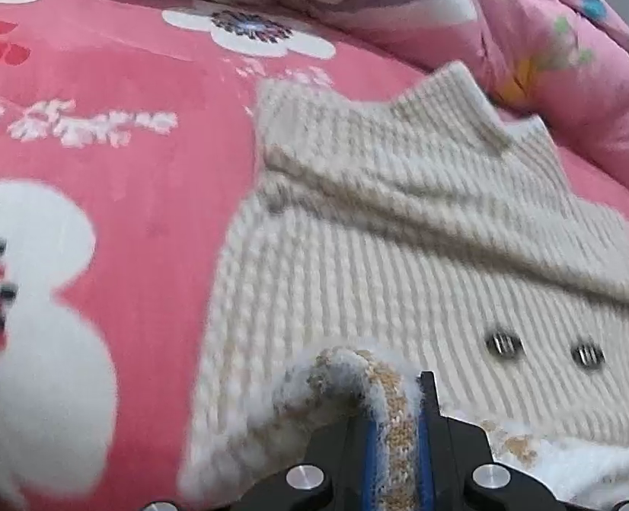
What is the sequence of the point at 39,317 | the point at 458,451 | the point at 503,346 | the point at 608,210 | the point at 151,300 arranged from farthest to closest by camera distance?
the point at 608,210
the point at 503,346
the point at 151,300
the point at 39,317
the point at 458,451

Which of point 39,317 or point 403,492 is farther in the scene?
point 39,317

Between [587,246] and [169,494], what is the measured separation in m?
0.440

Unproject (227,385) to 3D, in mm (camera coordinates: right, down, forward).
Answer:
(-43, 62, 218)

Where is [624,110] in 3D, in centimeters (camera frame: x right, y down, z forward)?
(56.2, -28.3, 70.3)

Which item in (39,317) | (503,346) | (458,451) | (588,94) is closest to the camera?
(458,451)

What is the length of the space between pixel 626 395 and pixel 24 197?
0.443 meters

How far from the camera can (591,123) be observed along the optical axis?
74.2cm

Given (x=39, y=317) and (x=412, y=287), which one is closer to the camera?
(x=39, y=317)

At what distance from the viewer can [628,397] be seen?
28.2 centimetres

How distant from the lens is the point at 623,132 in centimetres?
71.7

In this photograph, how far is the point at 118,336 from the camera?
223mm

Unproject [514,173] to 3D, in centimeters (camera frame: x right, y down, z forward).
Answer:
(21.2, -9.1, 46.6)

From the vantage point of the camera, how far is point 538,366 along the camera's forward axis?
0.289 m

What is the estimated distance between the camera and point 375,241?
0.340 metres

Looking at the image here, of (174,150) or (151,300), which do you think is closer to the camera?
(151,300)

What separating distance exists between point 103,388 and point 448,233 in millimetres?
259

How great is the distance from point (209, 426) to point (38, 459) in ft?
0.314

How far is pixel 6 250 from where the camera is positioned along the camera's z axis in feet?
0.744

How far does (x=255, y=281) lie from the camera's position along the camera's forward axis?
0.264 meters

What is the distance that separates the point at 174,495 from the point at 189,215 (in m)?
0.172

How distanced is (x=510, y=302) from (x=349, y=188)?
0.148 meters

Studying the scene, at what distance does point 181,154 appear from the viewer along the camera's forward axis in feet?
1.117
